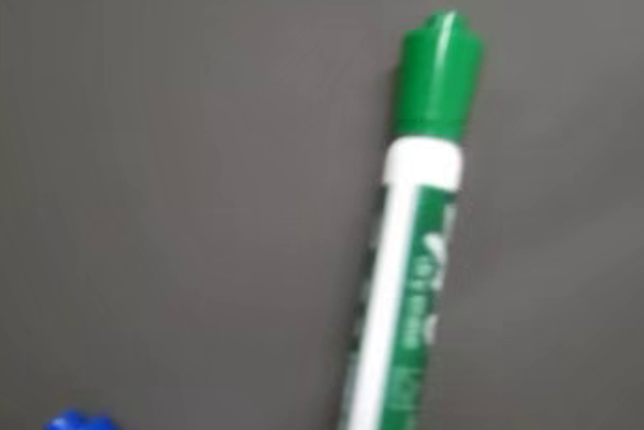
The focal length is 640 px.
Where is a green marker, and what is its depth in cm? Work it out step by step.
Location: (399, 300)
Edges: (368, 276), (441, 289)
Apparent size = sqrt((441 - 368)^2 + (289 - 276)^2) = 74 px
Actual size ≈ 1.8 cm
Depth = focal length * actual size / apparent size = 640 * 1.8 / 74 = 15.6 cm
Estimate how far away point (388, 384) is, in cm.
15.5
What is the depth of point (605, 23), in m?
0.165
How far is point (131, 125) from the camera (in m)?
0.176
